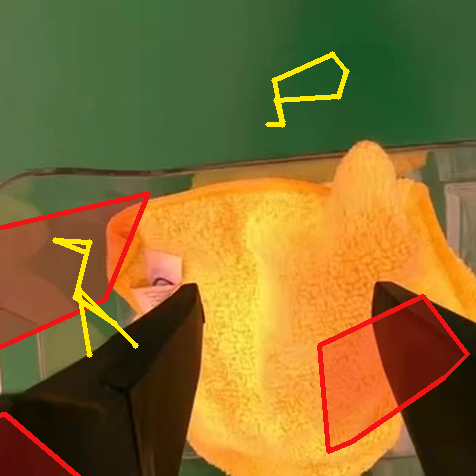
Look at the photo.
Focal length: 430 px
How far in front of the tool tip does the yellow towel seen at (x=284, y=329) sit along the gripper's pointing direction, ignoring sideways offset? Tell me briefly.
Approx. 1.7 inches.

